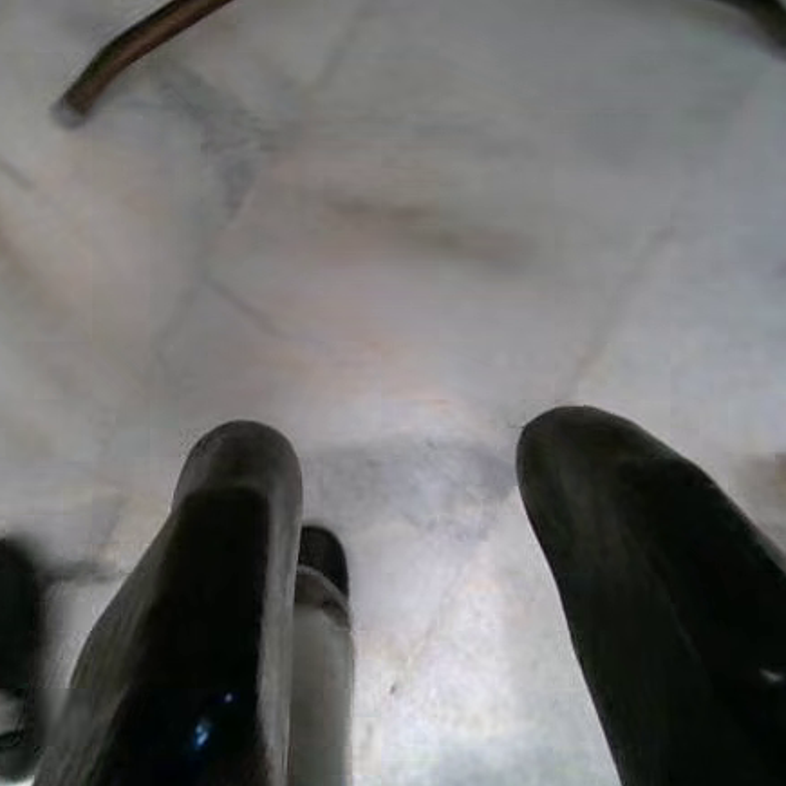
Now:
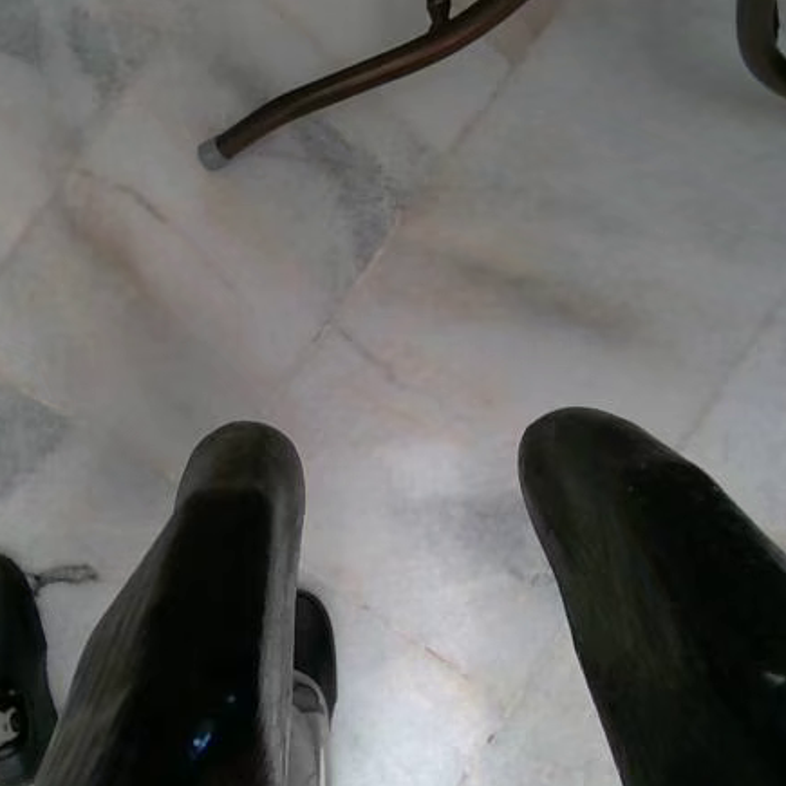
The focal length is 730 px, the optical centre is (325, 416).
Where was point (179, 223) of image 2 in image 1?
[43, 188]
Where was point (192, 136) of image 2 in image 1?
[48, 94]
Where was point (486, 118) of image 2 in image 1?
[353, 45]
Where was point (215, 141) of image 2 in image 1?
[67, 94]
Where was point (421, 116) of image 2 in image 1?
[284, 50]
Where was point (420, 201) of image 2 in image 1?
[288, 141]
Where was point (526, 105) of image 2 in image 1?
[394, 26]
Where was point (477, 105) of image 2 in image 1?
[342, 32]
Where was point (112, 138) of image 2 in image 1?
out of view
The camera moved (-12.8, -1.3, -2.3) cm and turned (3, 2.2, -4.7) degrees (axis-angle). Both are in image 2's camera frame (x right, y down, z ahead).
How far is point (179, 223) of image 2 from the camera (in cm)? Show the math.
Match in image 1: (43, 188)
Lens distortion: small
Without the rotation = (43, 188) rotated by (-3, -2.2, 4.7) degrees = (33, 203)
Disparity in x = 33 − 179 = -146 px
Pixels from centre = 33 − 325 = -292 px
Depth = (focal length × move right − pixels from centre × move ahead) ÷ disparity = (730 × (-12.8) − (-292) × (-2.3)) ÷ (-146) = (-9344 − 671.6) ÷ (-146) = -10015.6 ÷ (-146) = 68.6 cm
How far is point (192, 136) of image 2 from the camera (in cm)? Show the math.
Match in image 1: (48, 94)
Lens distortion: small
Without the rotation = (48, 94) rotated by (-3, -2.2, 4.7) degrees = (48, 112)
Disparity in x = 48 − 192 = -144 px
Pixels from centre = 48 − 325 = -277 px
Depth = (focal length × move right − pixels from centre × move ahead) ÷ disparity = (730 × (-12.8) − (-277) × (-2.3)) ÷ (-144) = (-9344 − 637.1) ÷ (-144) = -9981.1 ÷ (-144) = 69.3 cm
